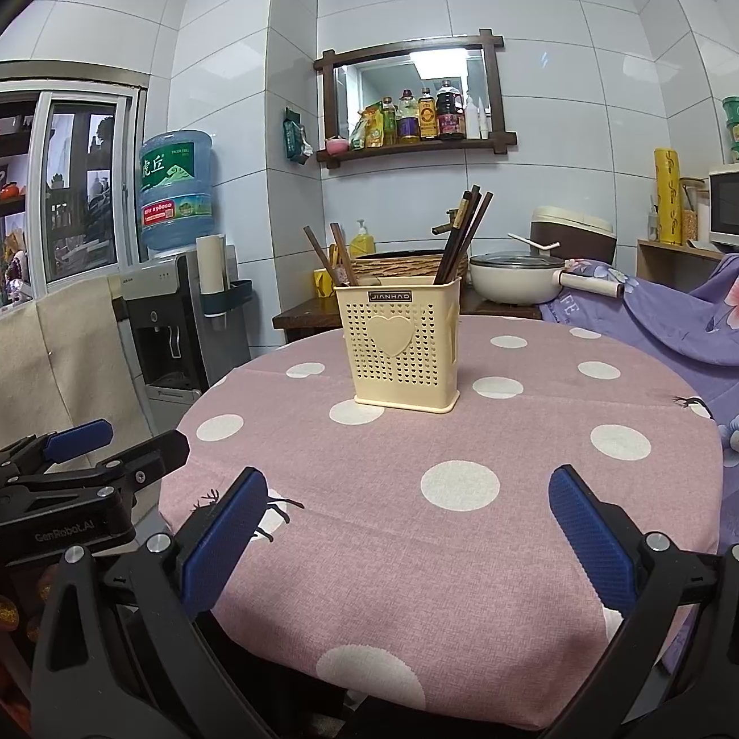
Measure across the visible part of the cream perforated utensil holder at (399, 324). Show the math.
True size ≈ 13.9 cm
Edge pixels: (345, 343), (455, 345)
Size in the image = √((455 − 345)² + (345 − 343)²) = 110 px
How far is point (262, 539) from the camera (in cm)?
24.5
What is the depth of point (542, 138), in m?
1.067
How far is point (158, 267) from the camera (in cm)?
80.0
